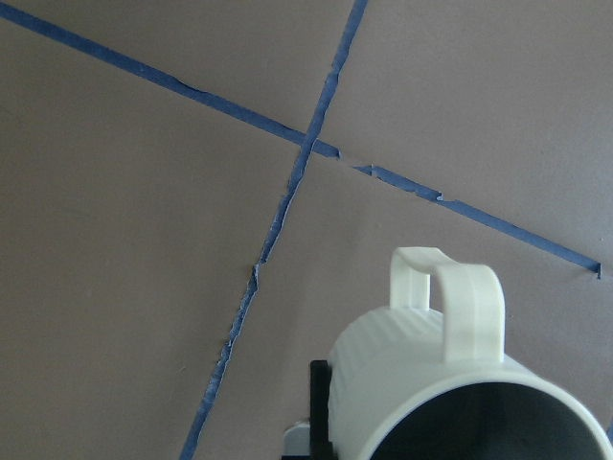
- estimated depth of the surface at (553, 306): 417 mm.
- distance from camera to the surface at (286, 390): 371 mm.
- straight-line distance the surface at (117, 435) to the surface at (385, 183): 293 mm.
